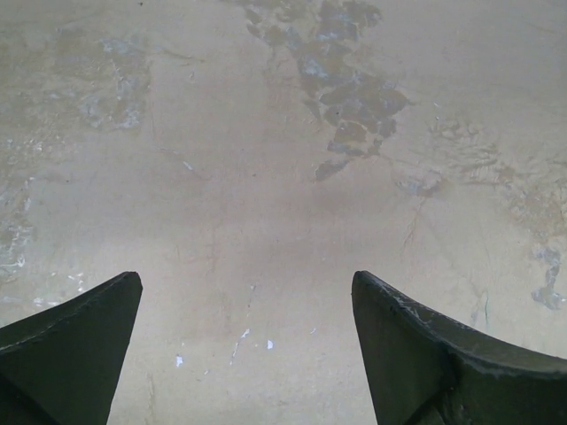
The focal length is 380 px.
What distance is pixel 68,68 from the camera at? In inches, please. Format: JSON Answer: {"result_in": 11.3}
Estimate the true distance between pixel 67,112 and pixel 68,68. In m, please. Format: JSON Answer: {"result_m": 0.035}
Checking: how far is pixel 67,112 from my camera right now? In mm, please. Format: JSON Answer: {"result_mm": 284}
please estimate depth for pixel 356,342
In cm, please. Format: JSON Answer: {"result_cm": 32.1}
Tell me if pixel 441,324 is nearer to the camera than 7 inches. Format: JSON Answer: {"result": true}
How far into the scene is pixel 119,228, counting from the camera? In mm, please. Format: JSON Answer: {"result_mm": 285}
